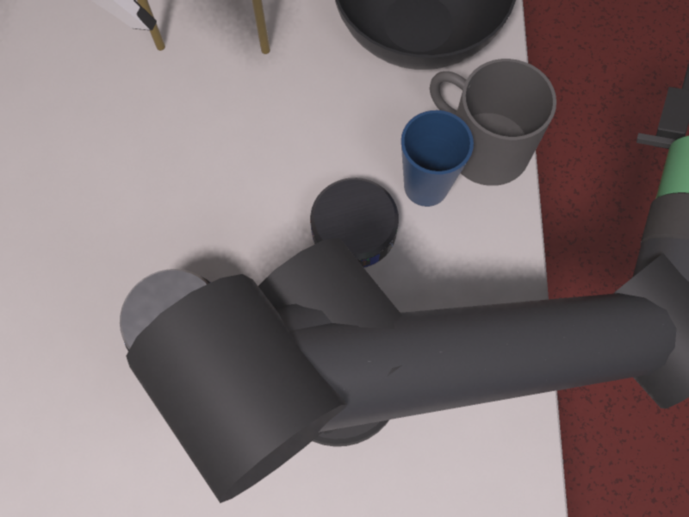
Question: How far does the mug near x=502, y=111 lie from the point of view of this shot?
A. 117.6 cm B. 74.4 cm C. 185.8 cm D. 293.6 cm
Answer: B.

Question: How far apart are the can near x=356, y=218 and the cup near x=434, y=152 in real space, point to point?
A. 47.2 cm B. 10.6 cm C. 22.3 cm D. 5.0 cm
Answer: B.

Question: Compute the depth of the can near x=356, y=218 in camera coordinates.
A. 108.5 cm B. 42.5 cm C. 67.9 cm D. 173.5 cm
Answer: C.

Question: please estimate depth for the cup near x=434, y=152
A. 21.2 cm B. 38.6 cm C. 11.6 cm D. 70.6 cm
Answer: D.

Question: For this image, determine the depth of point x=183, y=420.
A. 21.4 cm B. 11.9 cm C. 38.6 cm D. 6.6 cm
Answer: C.

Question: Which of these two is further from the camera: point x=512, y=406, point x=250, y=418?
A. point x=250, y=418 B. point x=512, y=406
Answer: B.

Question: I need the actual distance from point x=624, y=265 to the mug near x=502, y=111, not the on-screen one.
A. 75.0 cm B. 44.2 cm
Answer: A.

